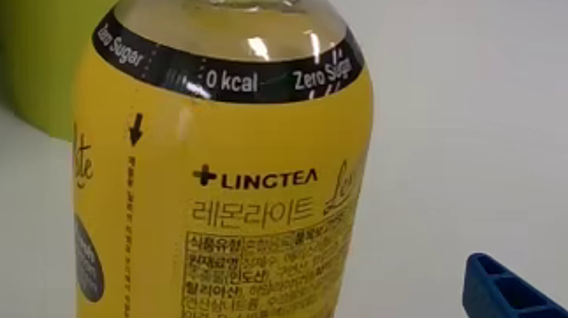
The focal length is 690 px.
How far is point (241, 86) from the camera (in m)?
0.118
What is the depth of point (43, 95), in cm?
40.2
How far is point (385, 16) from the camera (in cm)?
63.7
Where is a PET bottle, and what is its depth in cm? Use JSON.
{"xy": [224, 257], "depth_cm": 12.7}
